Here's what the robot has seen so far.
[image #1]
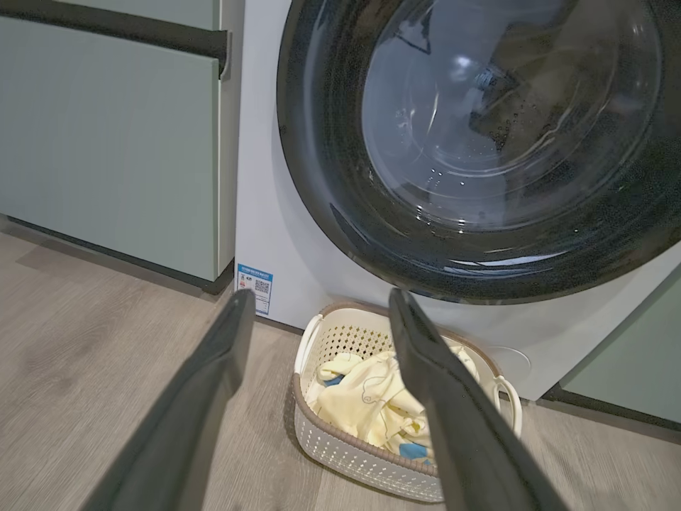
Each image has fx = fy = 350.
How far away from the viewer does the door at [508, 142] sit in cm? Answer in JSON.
{"estimate_cm": 42.3}
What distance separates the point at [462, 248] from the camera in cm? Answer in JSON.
{"estimate_cm": 47.7}
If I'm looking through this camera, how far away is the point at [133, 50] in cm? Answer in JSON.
{"estimate_cm": 42.4}
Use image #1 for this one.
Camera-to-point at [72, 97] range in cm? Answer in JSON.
{"estimate_cm": 48.1}
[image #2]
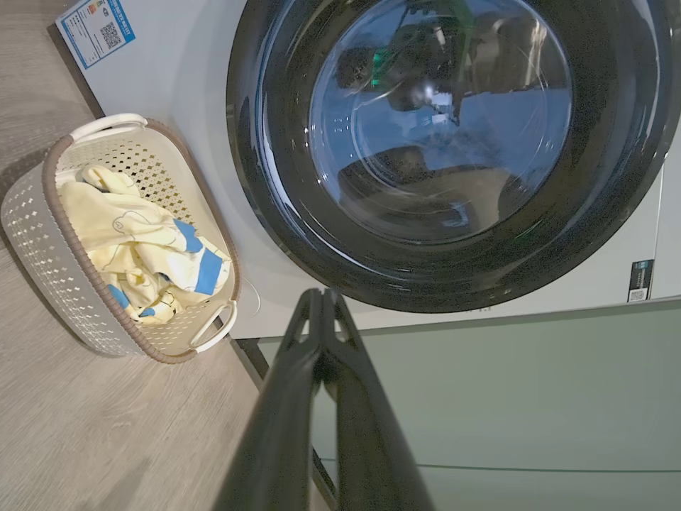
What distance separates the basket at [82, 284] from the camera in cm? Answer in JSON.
{"estimate_cm": 35.3}
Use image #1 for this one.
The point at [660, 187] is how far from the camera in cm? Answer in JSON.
{"estimate_cm": 37.0}
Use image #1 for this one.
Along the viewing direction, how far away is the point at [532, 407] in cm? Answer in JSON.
{"estimate_cm": 68.4}
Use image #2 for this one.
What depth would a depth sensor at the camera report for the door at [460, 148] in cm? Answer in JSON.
{"estimate_cm": 44.2}
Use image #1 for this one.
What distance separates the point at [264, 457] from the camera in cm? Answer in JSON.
{"estimate_cm": 51.5}
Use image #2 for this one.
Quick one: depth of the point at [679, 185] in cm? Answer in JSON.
{"estimate_cm": 39.1}
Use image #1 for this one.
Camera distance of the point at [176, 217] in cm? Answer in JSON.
{"estimate_cm": 58.3}
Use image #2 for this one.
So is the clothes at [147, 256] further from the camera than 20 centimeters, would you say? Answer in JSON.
{"estimate": true}
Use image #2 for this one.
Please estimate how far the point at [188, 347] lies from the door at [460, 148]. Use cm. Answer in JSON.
{"estimate_cm": 43.6}
